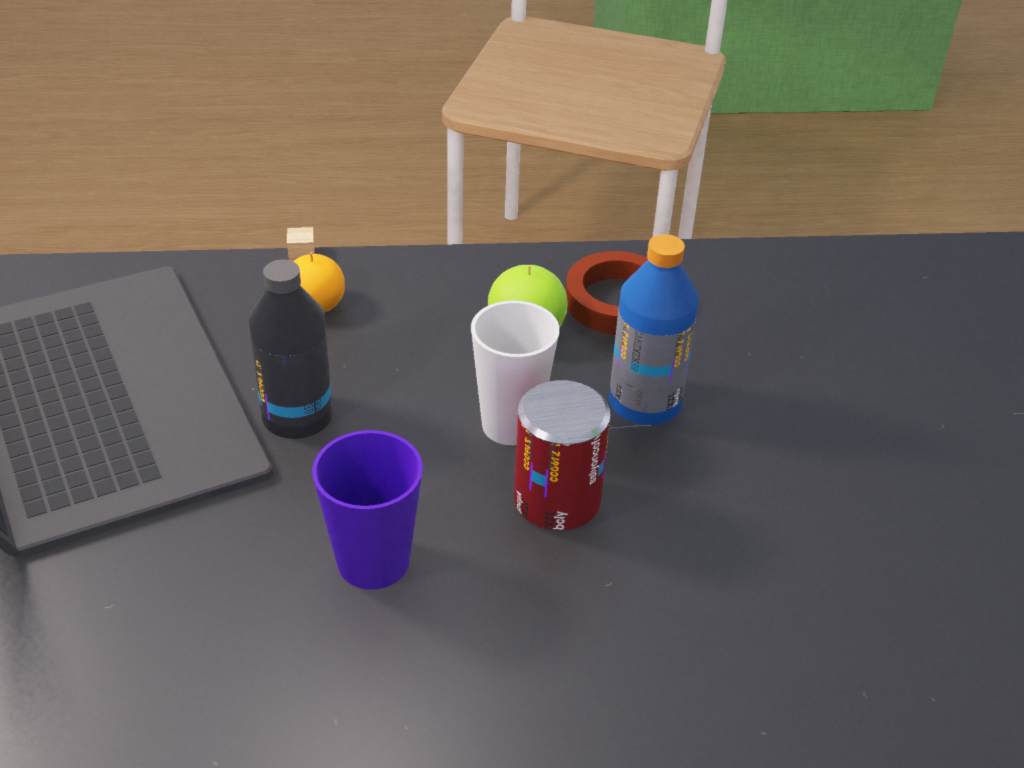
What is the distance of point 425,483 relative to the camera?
1.110 metres

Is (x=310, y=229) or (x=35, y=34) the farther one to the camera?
(x=35, y=34)

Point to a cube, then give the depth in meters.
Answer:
(300, 242), 1.323 meters

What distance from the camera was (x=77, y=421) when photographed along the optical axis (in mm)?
1135

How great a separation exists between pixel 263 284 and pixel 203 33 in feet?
7.510

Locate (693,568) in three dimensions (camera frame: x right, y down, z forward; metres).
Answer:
(0.148, 0.151, 1.048)

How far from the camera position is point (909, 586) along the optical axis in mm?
1041

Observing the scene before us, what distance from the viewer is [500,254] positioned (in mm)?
1363

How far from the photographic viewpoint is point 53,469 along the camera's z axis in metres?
1.091

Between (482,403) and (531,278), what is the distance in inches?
5.97

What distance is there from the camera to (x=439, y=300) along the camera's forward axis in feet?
4.270

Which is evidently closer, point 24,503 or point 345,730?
point 345,730

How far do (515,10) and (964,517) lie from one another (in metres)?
1.638

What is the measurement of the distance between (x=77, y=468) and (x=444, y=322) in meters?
0.378

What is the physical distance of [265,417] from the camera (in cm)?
114.5

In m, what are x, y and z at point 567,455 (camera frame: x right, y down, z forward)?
(0.044, 0.056, 1.009)

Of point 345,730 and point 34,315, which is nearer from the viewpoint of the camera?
point 345,730

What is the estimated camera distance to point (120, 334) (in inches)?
48.33

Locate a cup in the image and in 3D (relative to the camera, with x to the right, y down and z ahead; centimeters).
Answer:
(510, 370), at (-0.1, -1.1, 107.7)
